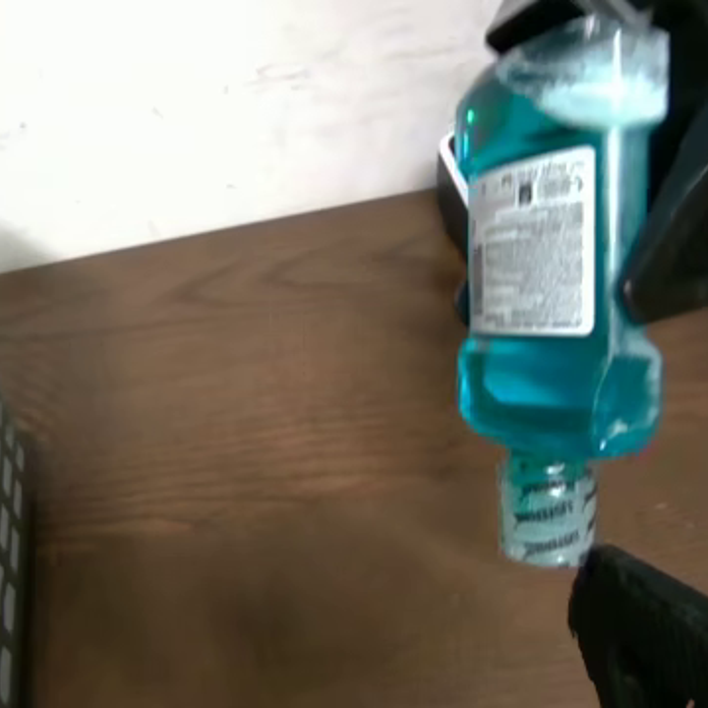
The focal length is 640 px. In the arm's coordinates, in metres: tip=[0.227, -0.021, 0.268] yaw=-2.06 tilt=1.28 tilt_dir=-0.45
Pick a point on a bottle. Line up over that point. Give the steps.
Bottle: pixel (553, 295)
Where the gripper would land: below the image
Offset right in the image ≈ 0.090 m
Offset up in the image ≈ 0.118 m
Image right, in the arm's axes = (cos(yaw), sin(yaw)) = (cos(-2.06), sin(-2.06)) = (-0.470, -0.883)
Image up, in the arm's axes = (-sin(yaw), cos(yaw)) = (0.883, -0.470)
Move = offset right × image right + offset up × image up = 0.090 × (-0.470, -0.883) + 0.118 × (0.883, -0.470) = (0.062, -0.135) m
Goal = tip + move = (0.227, -0.021) + (0.062, -0.135) = (0.289, -0.156) m
Length of the move = √(0.062² + (-0.135)²) = 0.149 m
Already lined up (within 0.02 m)? 0.149 ≥ 0.02, so no
